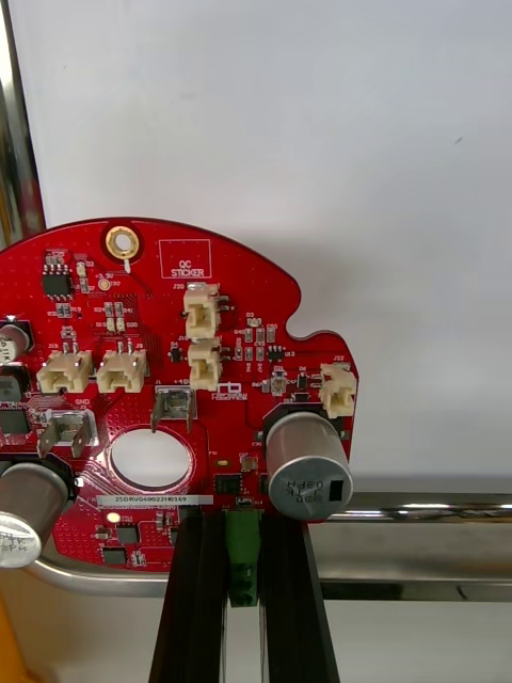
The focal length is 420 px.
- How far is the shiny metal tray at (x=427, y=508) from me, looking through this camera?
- 16.4 cm
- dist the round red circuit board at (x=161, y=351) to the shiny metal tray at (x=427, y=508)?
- 13.5 cm
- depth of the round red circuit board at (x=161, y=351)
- 8.8 cm
